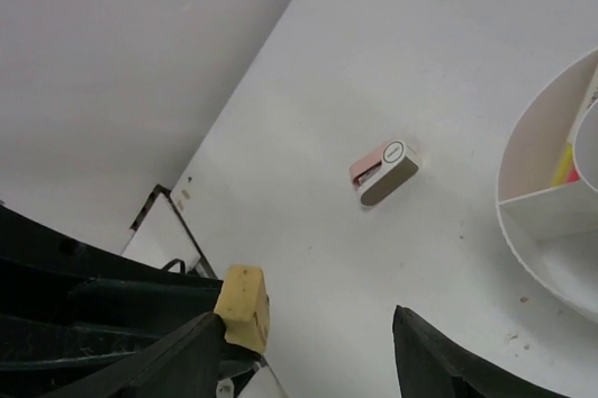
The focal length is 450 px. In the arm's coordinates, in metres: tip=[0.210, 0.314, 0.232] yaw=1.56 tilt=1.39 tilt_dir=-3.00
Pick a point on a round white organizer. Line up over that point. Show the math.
Round white organizer: at (553, 231)
Going straight down, the gripper lands at: (517, 395)
Gap right in the picture ≈ 0.055 m
Gap up in the picture ≈ 0.079 m
Picture right, in the arm's axes = (cos(yaw), sin(yaw)) = (cos(1.56), sin(1.56)) = (0.011, 1.000)
Picture up, in the arm's axes = (-sin(yaw), cos(yaw)) = (-1.000, 0.011)
Move = gap right * picture right + gap up * picture up = 0.055 * (0.011, 1.000) + 0.079 * (-1.000, 0.011) = (-0.078, 0.056) m
Target = tip + move = (0.210, 0.314) + (-0.078, 0.056) = (0.132, 0.370) m
Distance to move = sqrt((-0.078)^2 + 0.056^2) = 0.096 m
Lined up before moving (within 0.02 m)? 0.096 >= 0.02, so no
